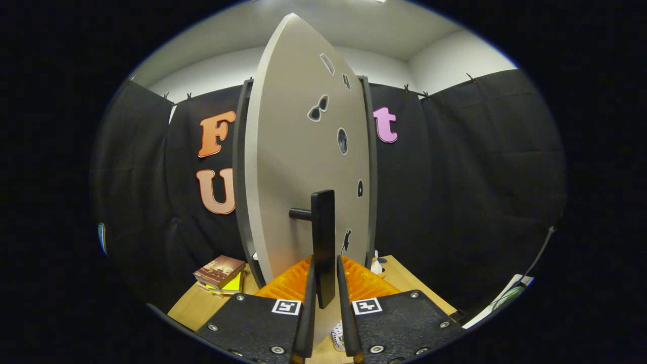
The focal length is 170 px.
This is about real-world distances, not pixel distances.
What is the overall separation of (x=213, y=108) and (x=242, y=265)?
41.97 inches

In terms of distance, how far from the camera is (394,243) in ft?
3.292

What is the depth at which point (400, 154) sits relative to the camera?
95.3 cm

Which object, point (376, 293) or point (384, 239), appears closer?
point (376, 293)

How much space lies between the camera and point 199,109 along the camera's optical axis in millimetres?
739

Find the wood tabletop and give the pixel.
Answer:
(202, 306)

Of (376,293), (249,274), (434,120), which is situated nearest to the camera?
(376,293)

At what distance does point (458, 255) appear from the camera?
723mm

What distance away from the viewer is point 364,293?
7.3 cm

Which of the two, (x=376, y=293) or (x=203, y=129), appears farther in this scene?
(x=203, y=129)

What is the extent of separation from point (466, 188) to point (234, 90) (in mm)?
1589

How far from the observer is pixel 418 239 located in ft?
3.290

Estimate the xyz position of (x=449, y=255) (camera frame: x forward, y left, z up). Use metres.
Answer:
(0.802, -0.817, -0.517)

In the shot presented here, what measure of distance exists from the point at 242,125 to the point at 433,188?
116.3cm

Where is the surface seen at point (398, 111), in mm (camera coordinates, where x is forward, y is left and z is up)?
(934, -479, 594)

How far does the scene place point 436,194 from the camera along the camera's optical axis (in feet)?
3.156

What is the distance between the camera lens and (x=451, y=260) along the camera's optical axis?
0.772 metres

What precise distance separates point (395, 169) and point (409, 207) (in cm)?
29.6
